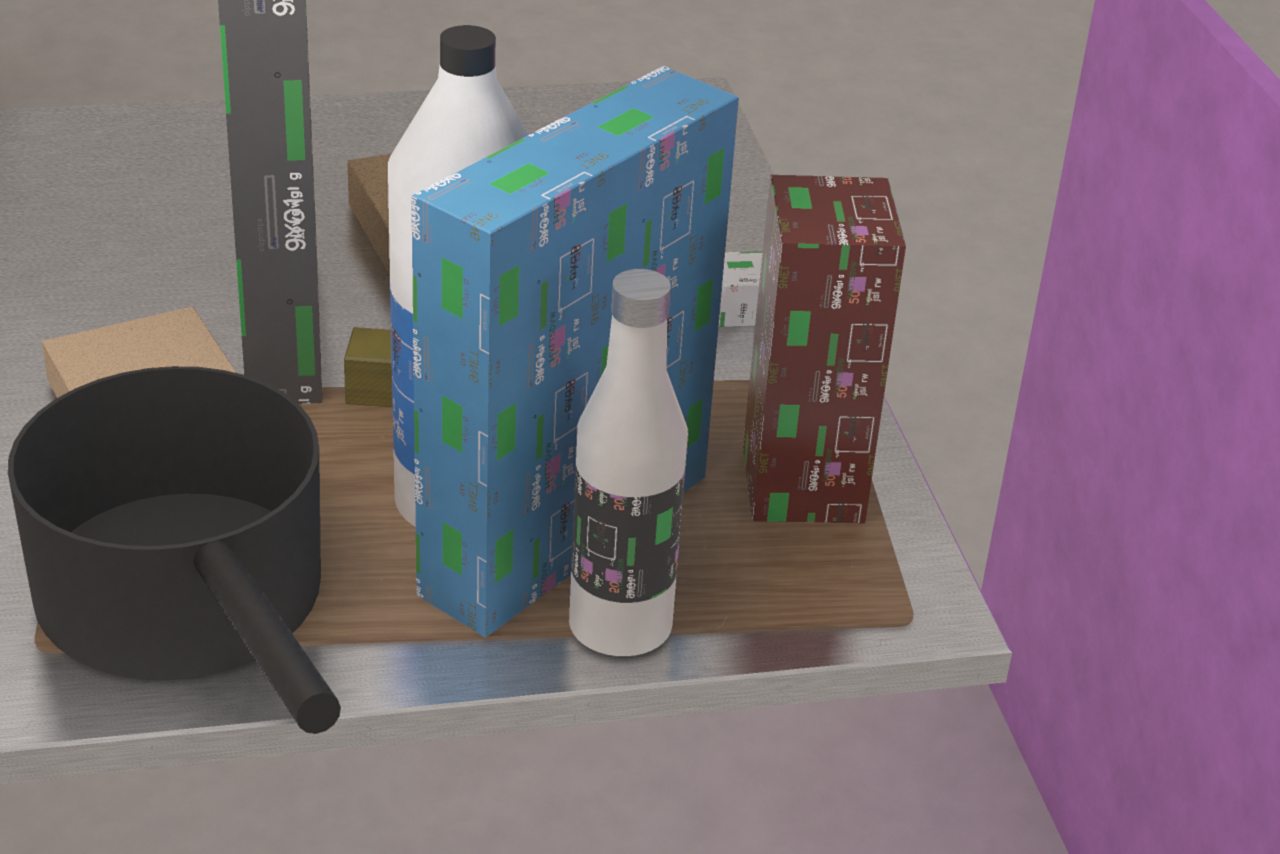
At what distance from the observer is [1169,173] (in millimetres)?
1728

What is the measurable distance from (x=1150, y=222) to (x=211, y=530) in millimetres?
876

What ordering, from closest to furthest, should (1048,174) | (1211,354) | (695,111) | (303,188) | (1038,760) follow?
(695,111), (303,188), (1211,354), (1038,760), (1048,174)

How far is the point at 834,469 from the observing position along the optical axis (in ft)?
4.236

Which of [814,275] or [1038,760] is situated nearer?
[814,275]

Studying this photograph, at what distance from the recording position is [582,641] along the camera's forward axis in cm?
121.4

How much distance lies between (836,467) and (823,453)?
0.045 ft

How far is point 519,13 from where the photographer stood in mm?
3502

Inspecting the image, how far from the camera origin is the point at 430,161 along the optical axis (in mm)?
1148

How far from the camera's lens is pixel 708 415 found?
1.315 m

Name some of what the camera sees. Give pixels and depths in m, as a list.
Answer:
- box [821, 346]: 1.237 m
- pot [172, 490]: 1.297 m

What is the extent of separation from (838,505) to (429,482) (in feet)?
0.890

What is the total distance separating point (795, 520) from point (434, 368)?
11.34 inches

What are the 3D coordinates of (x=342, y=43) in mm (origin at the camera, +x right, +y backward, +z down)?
(-474, -3379, -610)

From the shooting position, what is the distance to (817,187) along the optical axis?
124.6 cm

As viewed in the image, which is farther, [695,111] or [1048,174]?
[1048,174]

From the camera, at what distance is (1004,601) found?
2.177 metres

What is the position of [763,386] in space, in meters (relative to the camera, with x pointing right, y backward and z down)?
(0.074, -1.268, -0.024)
